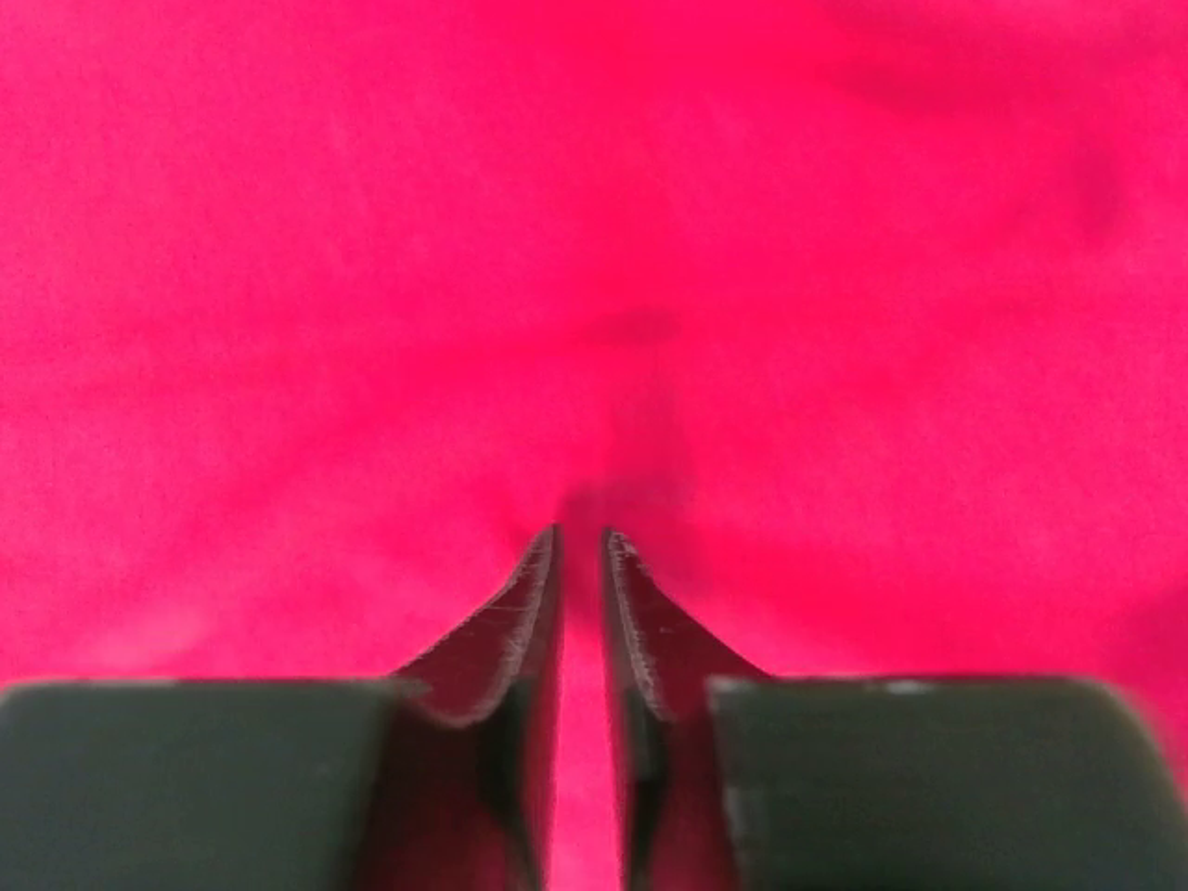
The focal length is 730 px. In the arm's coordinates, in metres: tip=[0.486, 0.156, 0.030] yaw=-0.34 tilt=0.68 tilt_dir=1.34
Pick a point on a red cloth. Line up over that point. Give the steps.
Red cloth: at (793, 292)
Going straight down, the gripper lands at: (584, 537)
Gap right in the image ≈ 0.041 m
Gap up in the image ≈ 0.052 m
Image right, in the arm's axes = (cos(yaw), sin(yaw)) = (cos(-0.34), sin(-0.34)) = (0.943, -0.333)
Image up, in the arm's axes = (-sin(yaw), cos(yaw)) = (0.333, 0.943)
Move = gap right × image right + gap up × image up = 0.041 × (0.943, -0.333) + 0.052 × (0.333, 0.943) = (0.056, 0.035) m
Goal = tip + move = (0.486, 0.156) + (0.056, 0.035) = (0.542, 0.191) m
Length of the move = √(0.056² + 0.035²) = 0.066 m
Lined up before moving (within 0.02 m)? 0.066 ≥ 0.02, so no
